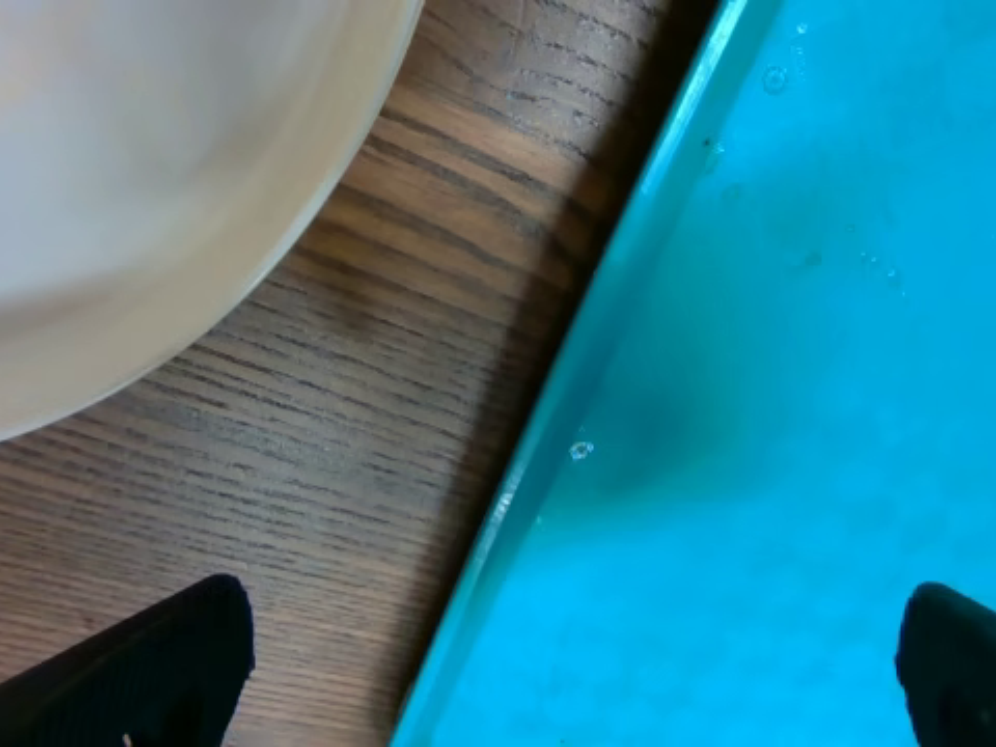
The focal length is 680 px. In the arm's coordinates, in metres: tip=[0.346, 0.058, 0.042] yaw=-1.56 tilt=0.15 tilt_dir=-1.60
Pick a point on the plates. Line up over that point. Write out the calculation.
Plates: pixel (77, 189)
Going straight down, the gripper lands at: (538, 438)
Error right in the image ~ -0.072 m
Error up in the image ~ 0.051 m
Image right, in the arm's axes = (cos(yaw), sin(yaw)) = (cos(-1.56), sin(-1.56)) = (0.011, -1.000)
Image up, in the arm's axes = (-sin(yaw), cos(yaw)) = (1.000, 0.011)
Move = error right * image right + error up * image up = -0.072 * (0.011, -1.000) + 0.051 * (1.000, 0.011) = (0.050, 0.073) m
Goal = tip + move = (0.346, 0.058) + (0.050, 0.073) = (0.396, 0.131) m
Distance to move = sqrt(0.050**2 + 0.073**2) = 0.088 m
Lined up to begin with (within 0.02 m)? 0.088 >= 0.02, so no
